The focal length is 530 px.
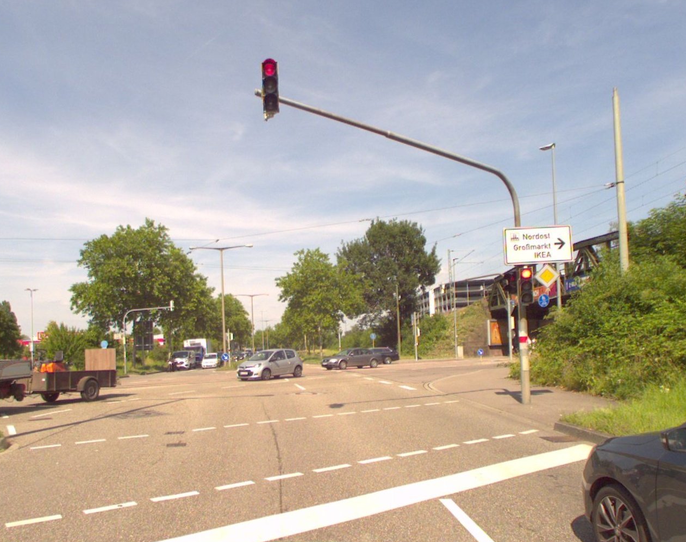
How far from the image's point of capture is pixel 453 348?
5815 centimetres

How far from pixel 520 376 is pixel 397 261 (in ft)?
179

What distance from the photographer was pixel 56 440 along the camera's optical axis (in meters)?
8.18

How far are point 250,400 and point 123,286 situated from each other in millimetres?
34068

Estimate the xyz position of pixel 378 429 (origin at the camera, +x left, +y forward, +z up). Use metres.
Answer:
(-0.60, 9.23, -2.78)

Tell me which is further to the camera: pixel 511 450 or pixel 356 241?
pixel 356 241

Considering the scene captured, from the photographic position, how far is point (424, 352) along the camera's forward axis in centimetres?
5785

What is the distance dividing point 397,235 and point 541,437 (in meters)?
57.4

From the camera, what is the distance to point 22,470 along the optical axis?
19.6 feet

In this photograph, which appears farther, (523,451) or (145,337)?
(145,337)

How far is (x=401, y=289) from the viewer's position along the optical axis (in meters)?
64.7

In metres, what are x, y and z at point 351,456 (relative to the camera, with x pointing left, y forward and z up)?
(-0.10, 6.94, -2.47)

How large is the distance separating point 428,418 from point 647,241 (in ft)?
64.0

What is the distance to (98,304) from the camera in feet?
141

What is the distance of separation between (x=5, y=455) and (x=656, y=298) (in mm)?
17034

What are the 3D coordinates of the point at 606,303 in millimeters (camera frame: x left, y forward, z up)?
(-7960, 17264, -1057)

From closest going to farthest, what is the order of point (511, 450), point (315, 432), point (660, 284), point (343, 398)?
1. point (511, 450)
2. point (315, 432)
3. point (343, 398)
4. point (660, 284)

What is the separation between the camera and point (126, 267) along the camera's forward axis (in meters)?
43.4

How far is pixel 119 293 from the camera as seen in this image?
1747 inches

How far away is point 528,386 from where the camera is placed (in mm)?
16681

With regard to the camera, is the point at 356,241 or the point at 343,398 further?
the point at 356,241

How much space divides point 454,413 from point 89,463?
7593 millimetres

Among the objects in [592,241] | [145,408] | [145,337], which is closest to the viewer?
[145,408]
